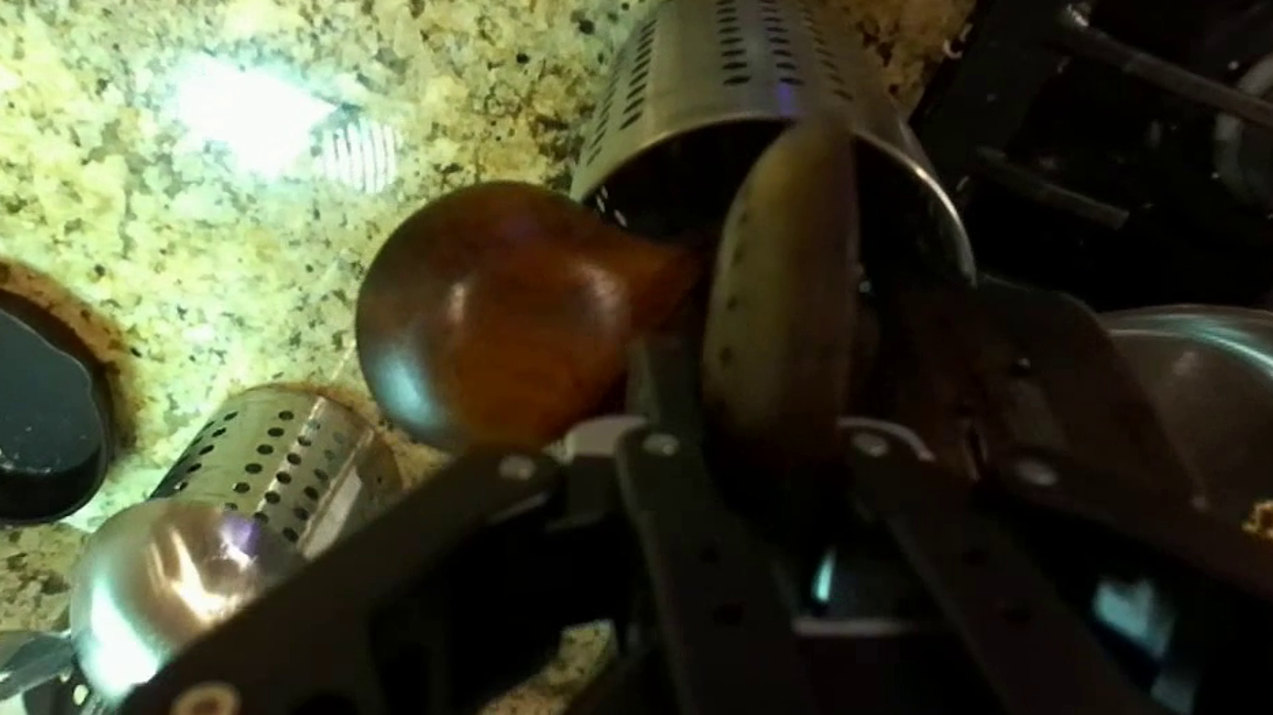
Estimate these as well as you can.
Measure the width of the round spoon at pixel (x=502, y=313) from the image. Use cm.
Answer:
6.8
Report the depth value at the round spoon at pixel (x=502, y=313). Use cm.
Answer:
24.3
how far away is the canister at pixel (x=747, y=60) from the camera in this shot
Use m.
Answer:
0.305
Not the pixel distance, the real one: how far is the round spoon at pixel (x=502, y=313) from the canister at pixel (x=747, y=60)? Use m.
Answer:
0.124
